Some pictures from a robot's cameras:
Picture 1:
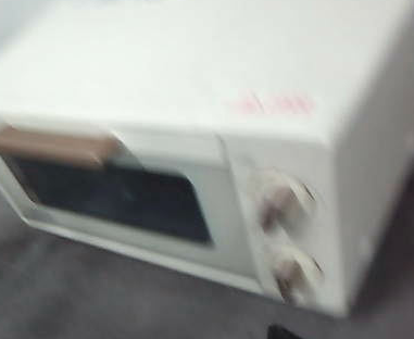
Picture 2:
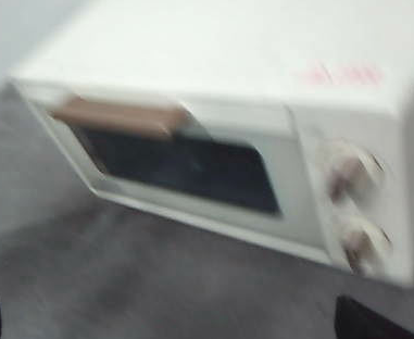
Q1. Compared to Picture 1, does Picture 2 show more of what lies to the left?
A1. Yes.

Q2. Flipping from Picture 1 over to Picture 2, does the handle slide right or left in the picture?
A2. Right.

